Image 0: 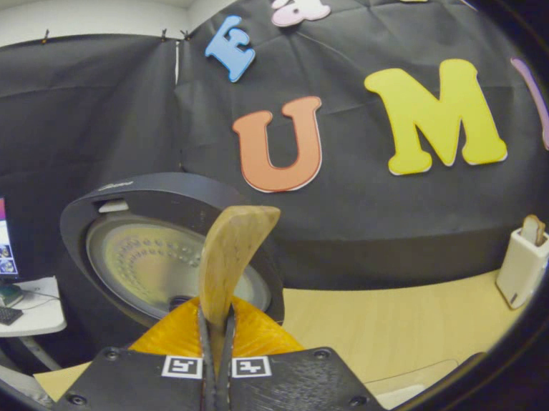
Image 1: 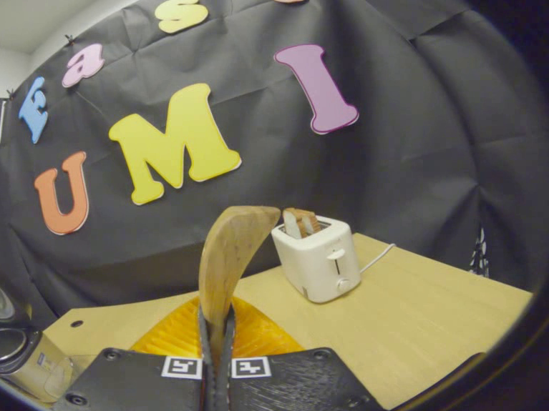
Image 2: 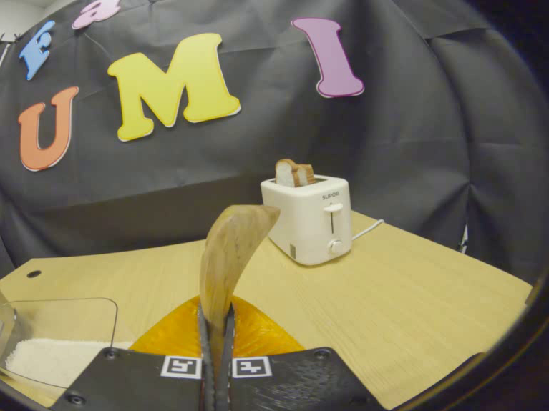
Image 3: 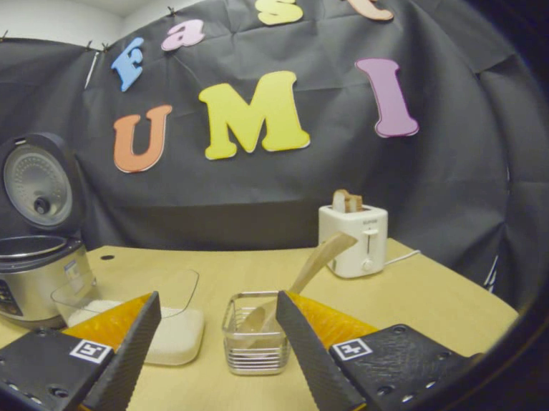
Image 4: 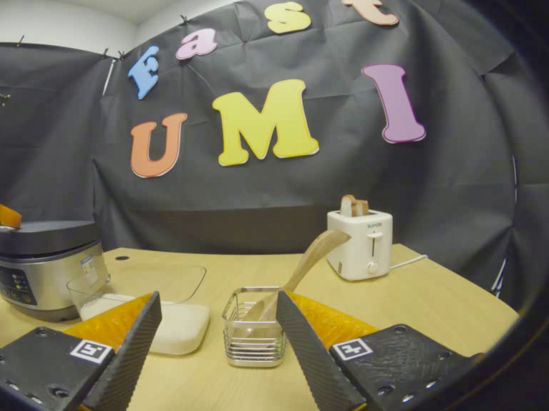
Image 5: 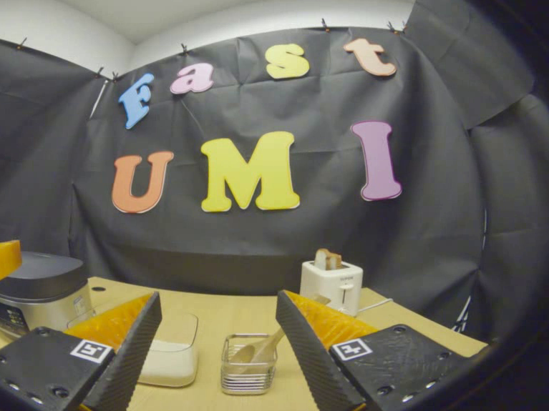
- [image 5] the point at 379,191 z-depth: 0.71 m.
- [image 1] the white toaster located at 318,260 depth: 0.42 m.
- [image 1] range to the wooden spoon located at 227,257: 0.10 m.
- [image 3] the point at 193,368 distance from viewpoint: 0.21 m.
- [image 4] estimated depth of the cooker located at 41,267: 0.20 m.
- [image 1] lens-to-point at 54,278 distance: 0.61 m.
